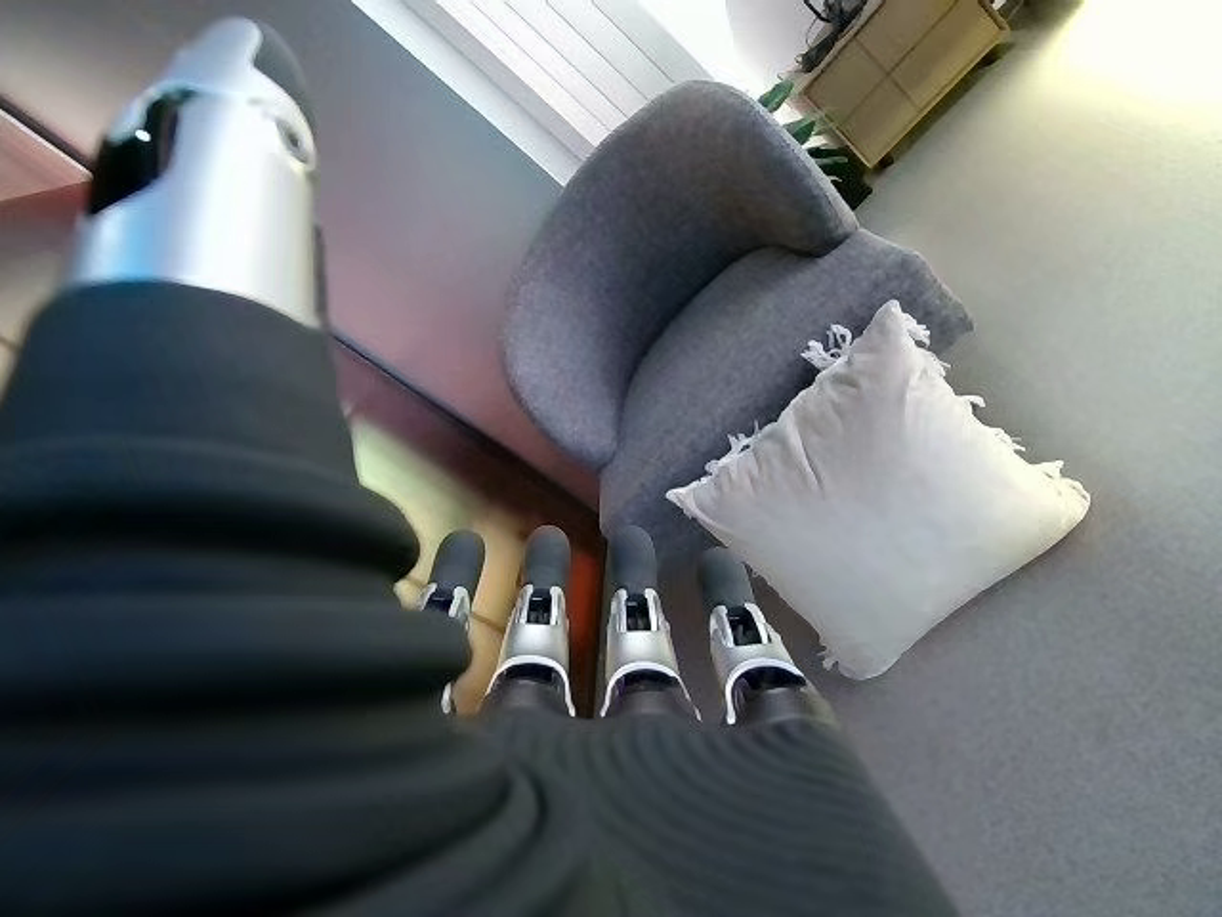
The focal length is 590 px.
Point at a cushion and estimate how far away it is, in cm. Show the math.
Location: (888, 491)
Edges: (791, 403), (973, 596)
Span in pixels = sqrt((973 - 791)^2 + (596 - 403)^2) = 265 px
True span: about 34.4 cm
Depth = focal length * true span / span in pixels = 590 * 34.4 / 265 = 76.6 cm
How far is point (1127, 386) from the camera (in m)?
0.879
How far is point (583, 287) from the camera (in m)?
1.427
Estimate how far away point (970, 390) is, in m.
1.103
